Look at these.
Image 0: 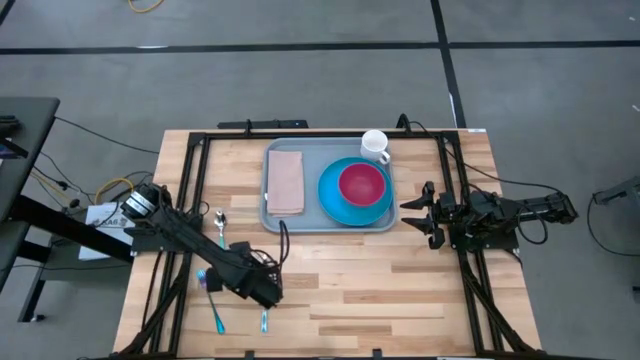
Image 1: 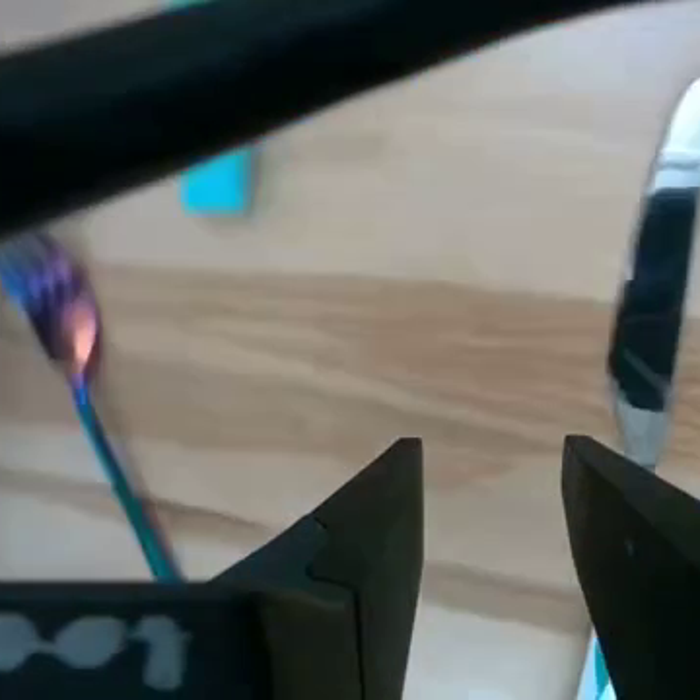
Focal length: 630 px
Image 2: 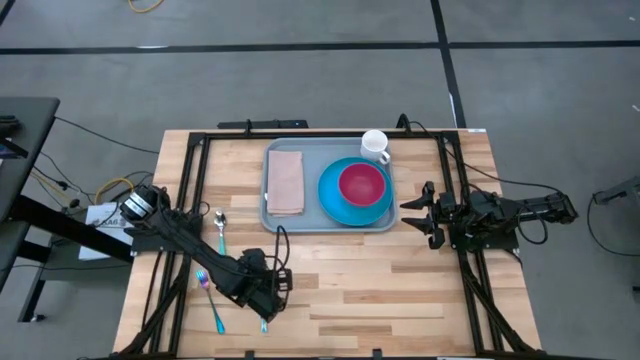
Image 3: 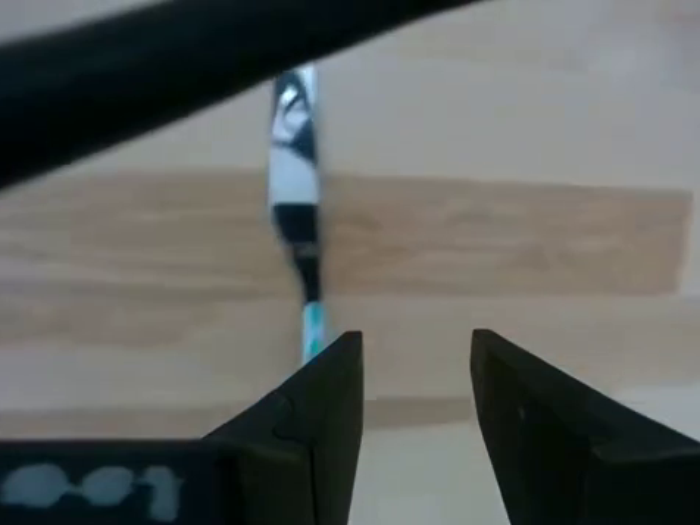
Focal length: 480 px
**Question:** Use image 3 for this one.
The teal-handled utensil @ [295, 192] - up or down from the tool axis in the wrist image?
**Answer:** Direction: up.

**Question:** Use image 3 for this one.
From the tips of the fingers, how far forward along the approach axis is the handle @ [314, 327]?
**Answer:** The handle @ [314, 327] is 8.4 cm ahead.

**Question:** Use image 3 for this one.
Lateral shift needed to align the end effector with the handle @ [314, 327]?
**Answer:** Close to 3.8 cm to the left.

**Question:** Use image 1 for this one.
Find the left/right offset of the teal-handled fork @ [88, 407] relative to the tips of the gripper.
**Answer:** Around 13.6 cm to the left.

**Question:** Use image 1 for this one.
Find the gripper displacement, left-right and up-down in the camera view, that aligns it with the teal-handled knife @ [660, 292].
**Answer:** About 5.4 cm to the right and 1.0 cm up.

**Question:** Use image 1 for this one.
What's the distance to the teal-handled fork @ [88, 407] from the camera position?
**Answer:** About 22.2 cm.

